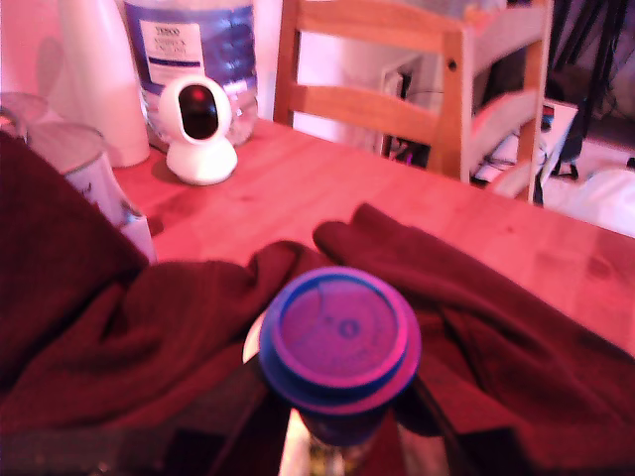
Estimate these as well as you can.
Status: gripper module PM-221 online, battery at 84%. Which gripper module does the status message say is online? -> PM-221
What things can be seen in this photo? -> Blue-topped object, dark red cloth, wooden table, white camera, bottles, tins, wooden chair
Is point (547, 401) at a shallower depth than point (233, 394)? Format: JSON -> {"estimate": false}
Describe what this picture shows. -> A round blue-topped object is in front of the camera above a dark red cloth on a wooden table, with a small white camera, bottles, tins and a wooden chair behind.
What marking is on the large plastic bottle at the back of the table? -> A white label reading Tesco
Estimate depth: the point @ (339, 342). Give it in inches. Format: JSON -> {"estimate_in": 3.5}
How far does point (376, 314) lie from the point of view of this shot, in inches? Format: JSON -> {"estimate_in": 3.6}
